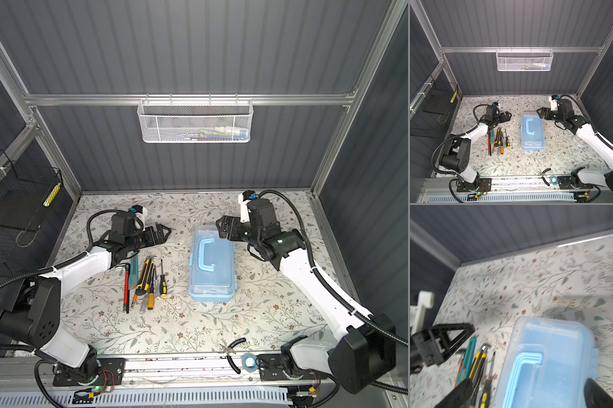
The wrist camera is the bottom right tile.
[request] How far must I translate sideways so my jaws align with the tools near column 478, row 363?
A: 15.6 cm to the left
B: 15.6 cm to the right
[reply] A
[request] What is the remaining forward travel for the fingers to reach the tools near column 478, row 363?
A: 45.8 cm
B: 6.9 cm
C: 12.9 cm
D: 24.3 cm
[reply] D
